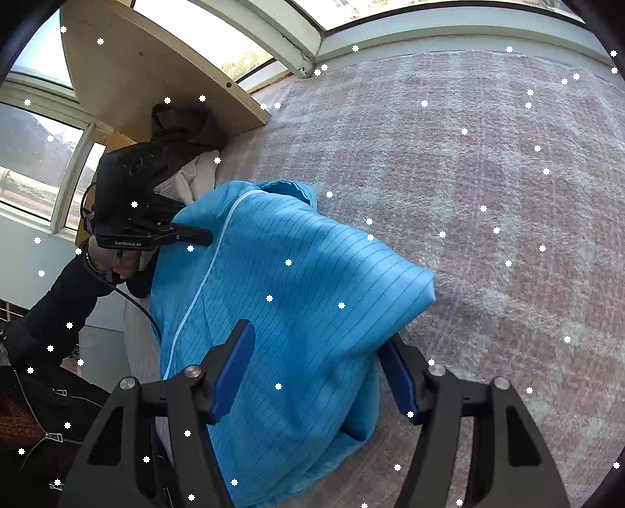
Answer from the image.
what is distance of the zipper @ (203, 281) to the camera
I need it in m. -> 0.171 metres
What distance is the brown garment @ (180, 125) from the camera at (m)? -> 0.251 metres
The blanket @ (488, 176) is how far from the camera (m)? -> 0.094 metres
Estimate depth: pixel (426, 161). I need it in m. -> 0.117 metres
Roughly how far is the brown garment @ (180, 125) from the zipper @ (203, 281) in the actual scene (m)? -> 0.235 metres
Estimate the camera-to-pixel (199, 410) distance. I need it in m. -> 0.053 metres
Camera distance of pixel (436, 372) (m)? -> 0.064 metres
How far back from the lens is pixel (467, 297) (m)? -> 0.091 metres
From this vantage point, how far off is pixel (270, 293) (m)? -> 0.126 metres
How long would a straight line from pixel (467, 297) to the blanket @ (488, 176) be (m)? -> 0.063 metres
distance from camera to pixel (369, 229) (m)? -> 0.131 metres
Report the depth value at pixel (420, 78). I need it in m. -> 0.129 metres
